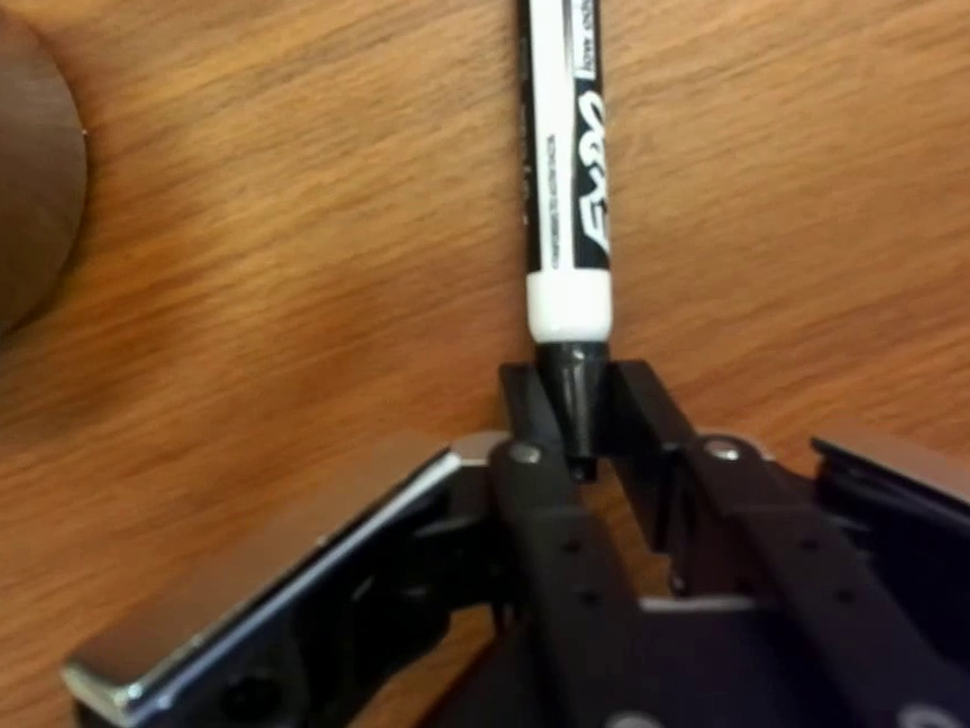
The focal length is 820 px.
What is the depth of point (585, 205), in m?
0.169
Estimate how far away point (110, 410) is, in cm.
19.6
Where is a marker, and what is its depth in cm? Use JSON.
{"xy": [565, 220], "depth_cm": 16.8}
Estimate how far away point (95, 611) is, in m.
0.198
